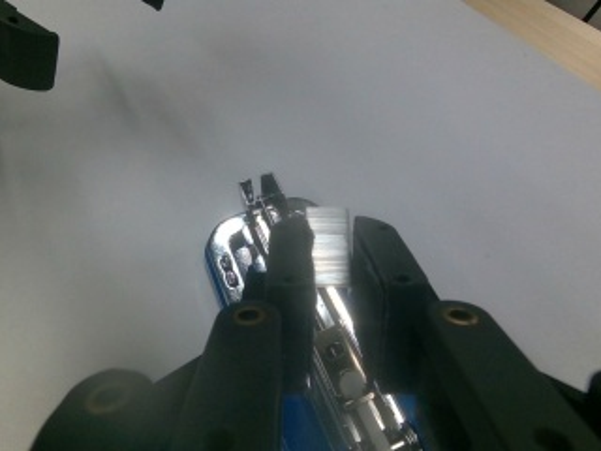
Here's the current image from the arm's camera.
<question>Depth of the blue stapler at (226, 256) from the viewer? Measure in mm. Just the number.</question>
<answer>169</answer>
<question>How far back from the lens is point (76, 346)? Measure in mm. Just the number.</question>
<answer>163</answer>
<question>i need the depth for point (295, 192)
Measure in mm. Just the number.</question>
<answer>211</answer>
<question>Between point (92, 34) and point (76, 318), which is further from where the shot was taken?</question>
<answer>point (92, 34)</answer>
